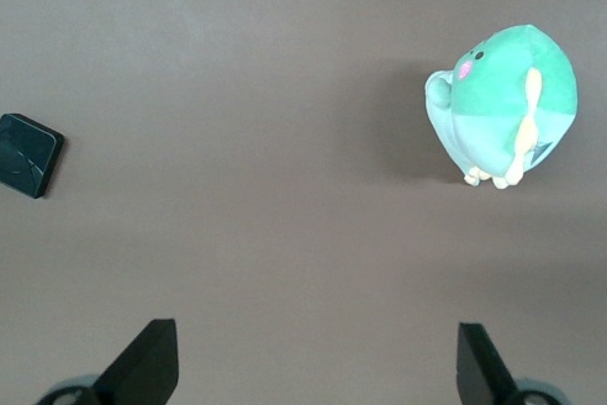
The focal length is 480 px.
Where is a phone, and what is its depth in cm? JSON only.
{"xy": [22, 154], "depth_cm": 56.3}
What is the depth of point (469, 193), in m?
0.56
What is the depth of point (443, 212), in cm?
56.8
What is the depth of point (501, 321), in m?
0.58
